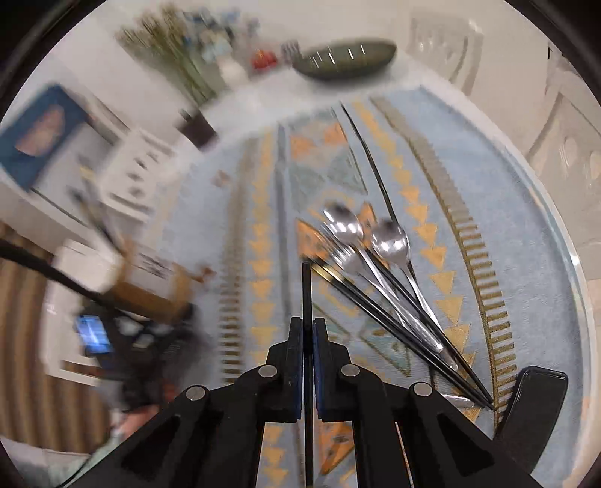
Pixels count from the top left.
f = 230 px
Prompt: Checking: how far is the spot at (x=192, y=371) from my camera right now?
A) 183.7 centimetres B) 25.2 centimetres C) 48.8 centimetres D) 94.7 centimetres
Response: B

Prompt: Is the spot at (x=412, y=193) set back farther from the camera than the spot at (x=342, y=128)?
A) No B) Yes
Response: A

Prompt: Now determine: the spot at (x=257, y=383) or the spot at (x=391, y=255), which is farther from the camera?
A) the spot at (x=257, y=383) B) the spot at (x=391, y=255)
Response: B

